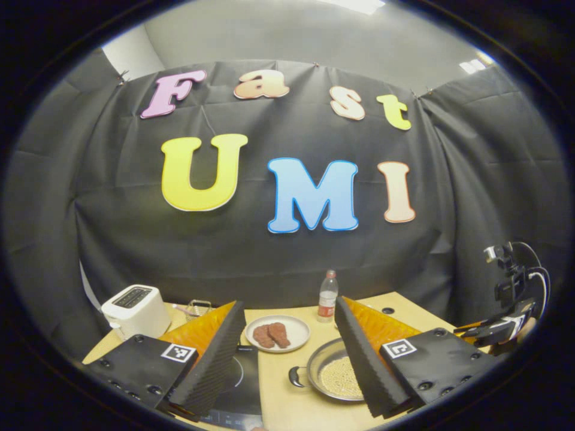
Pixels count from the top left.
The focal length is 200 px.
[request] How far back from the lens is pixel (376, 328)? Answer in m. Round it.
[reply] 0.09 metres
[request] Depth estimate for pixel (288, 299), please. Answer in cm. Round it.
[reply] 73 centimetres
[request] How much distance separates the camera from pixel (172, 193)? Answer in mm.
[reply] 635 millimetres
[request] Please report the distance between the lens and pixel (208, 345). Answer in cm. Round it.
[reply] 7 centimetres
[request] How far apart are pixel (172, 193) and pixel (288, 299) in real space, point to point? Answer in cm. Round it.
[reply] 68 centimetres
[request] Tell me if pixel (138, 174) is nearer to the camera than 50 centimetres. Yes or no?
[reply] no
